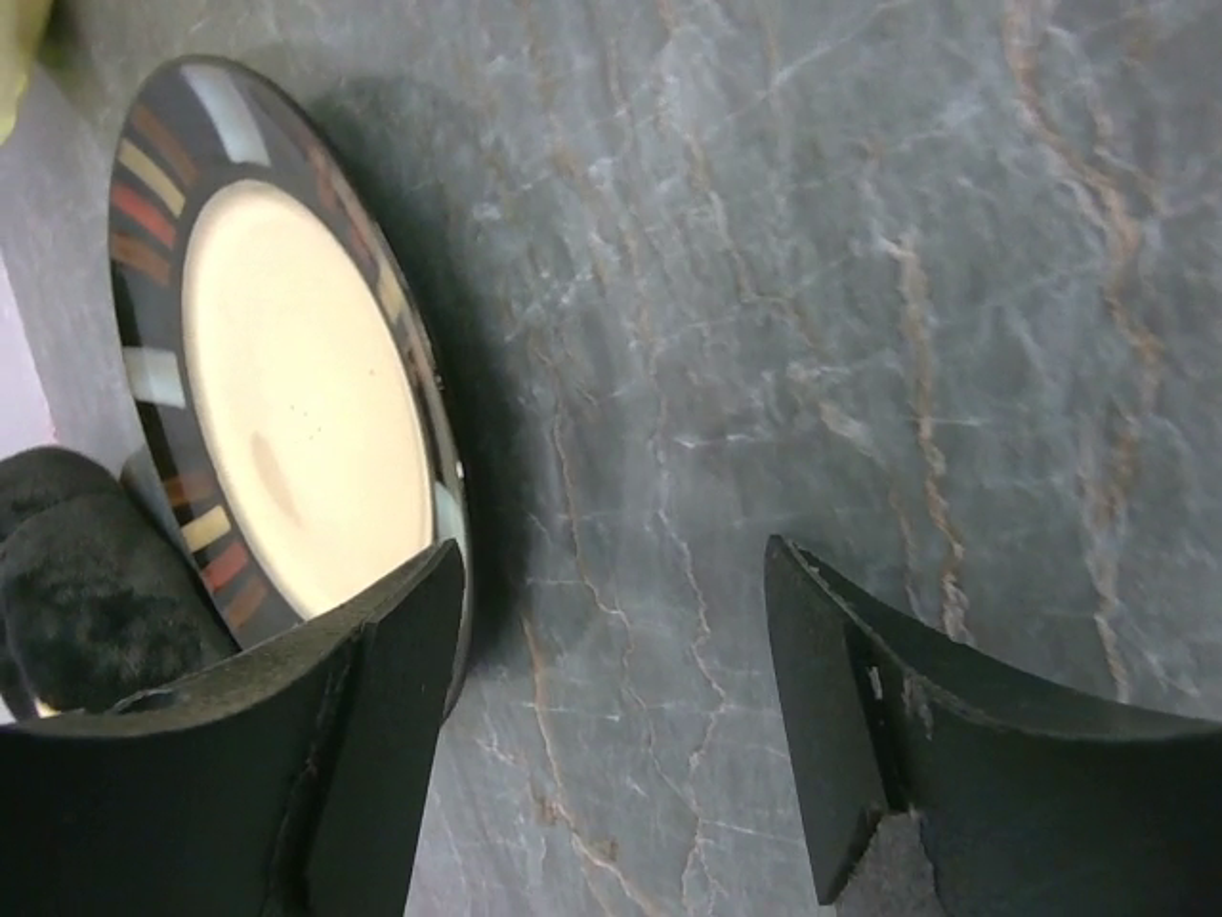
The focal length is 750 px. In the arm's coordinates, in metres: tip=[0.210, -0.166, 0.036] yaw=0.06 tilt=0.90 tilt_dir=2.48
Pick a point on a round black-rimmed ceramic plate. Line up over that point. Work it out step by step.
Round black-rimmed ceramic plate: pixel (214, 134)
Spot straight below the gripper: (688, 518)
Offset right in the picture ≈ -0.149 m
Offset up in the picture ≈ 0.086 m
Picture right, in the arm's axes = (cos(yaw), sin(yaw)) = (cos(0.06), sin(0.06)) = (0.998, 0.060)
Picture up, in the arm's axes = (-sin(yaw), cos(yaw)) = (-0.060, 0.998)
Move = offset right * picture right + offset up * picture up = -0.149 * (0.998, 0.060) + 0.086 * (-0.060, 0.998) = (-0.154, 0.077) m
Target = tip + move = (0.210, -0.166) + (-0.154, 0.077) = (0.056, -0.089) m
Distance to move = sqrt((-0.154)^2 + 0.077^2) = 0.172 m
Lined up before the move (within 0.02 m)? 0.172 >= 0.02, so no
